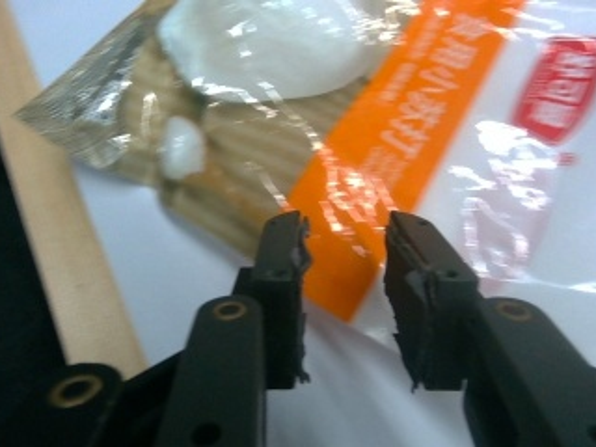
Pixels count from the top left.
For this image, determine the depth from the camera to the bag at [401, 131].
14.0cm

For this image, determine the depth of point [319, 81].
14.7cm

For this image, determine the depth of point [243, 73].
15.0cm

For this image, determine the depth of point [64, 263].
17.8cm

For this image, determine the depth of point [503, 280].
13.8cm

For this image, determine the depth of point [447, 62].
14.8cm

